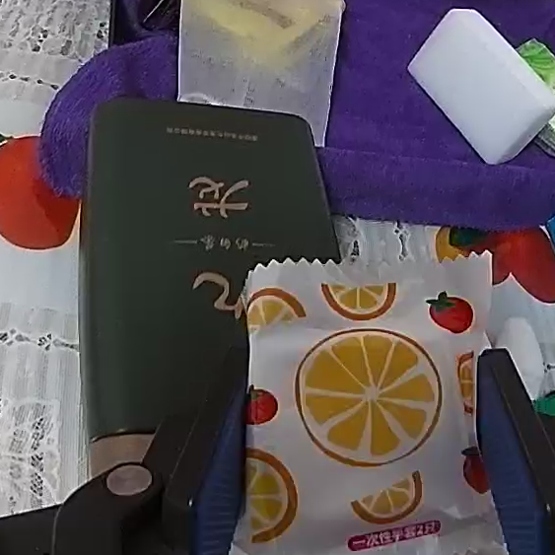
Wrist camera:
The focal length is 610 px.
If the picture were mirrored vertically, on which side of the white sponge block at (466, 66) would the dark green booklet show up, left or right?
=> Left.
If you sort the white sponge block at (466, 66) and the dark green booklet by negative x ascending, which is at index 0, the white sponge block at (466, 66) or the dark green booklet?
=> The white sponge block.
If the photo is rotated 90 degrees clockwise, which ends up farther right: the dark green booklet or the white sponge block at (466, 66)?
=> The white sponge block.
When painting this scene from back to front, would the white sponge block at (466, 66) be painted before the dark green booklet?
=> Yes.
